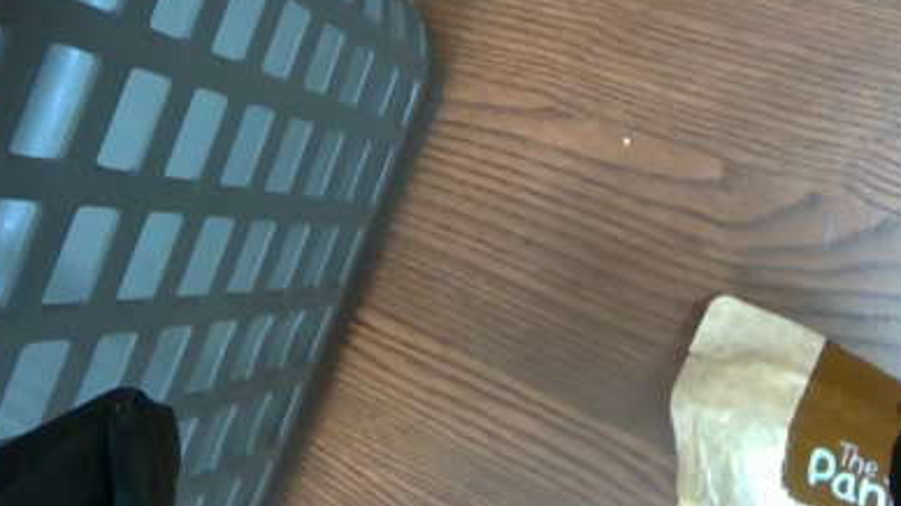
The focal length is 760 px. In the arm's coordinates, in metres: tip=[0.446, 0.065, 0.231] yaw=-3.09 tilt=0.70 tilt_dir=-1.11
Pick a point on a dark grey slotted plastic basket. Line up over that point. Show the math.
Dark grey slotted plastic basket: pixel (114, 73)
Spot straight below the gripper: (696, 351)
Gap right in the picture ≈ -0.114 m
Gap up in the picture ≈ 0.070 m
Picture right, in the arm's axes = (cos(yaw), sin(yaw)) = (cos(-3.09), sin(-3.09)) = (-0.999, -0.052)
Picture up, in the arm's axes = (-sin(yaw), cos(yaw)) = (0.052, -0.999)
Move = gap right × picture right + gap up × picture up = -0.114 × (-0.999, -0.052) + 0.070 × (0.052, -0.999) = (0.118, -0.064) m
New position = tip + move = (0.446, 0.065) + (0.118, -0.064) = (0.564, 0.001) m
Distance to move = √(0.118² + (-0.064)²) = 0.134 m
Lined up before moving (within 0.02 m)? 0.134 ≥ 0.02, so no
